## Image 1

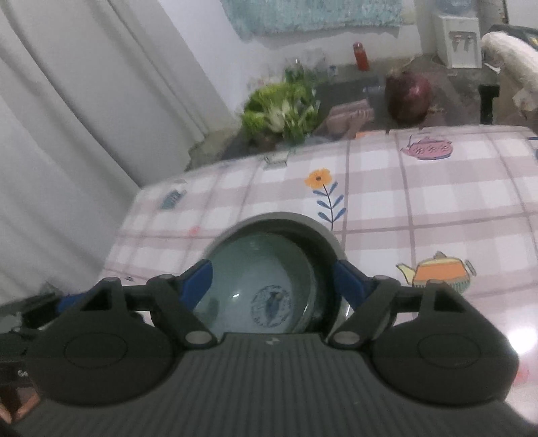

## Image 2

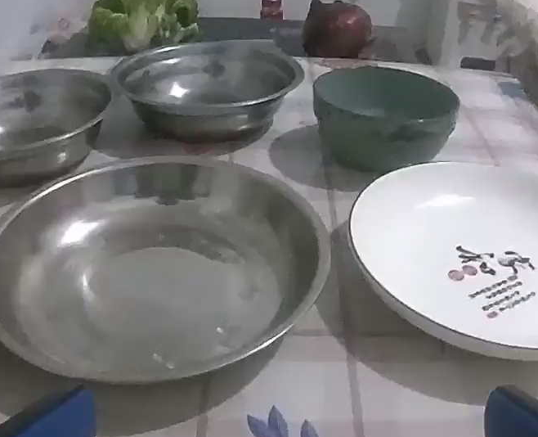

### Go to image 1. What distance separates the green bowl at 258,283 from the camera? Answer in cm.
23.9

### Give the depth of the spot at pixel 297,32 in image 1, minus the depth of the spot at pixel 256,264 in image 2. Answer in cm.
115.6

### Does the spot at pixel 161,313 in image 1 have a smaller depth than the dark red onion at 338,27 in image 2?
Yes.

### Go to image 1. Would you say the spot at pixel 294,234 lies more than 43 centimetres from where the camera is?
No.

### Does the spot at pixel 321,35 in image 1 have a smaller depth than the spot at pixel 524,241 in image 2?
No.

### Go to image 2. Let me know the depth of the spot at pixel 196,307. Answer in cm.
33.9

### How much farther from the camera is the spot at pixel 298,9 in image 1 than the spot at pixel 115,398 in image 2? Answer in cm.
106.9

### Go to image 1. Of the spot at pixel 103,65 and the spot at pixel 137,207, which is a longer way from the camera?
spot at pixel 103,65

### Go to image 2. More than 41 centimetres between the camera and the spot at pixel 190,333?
No.

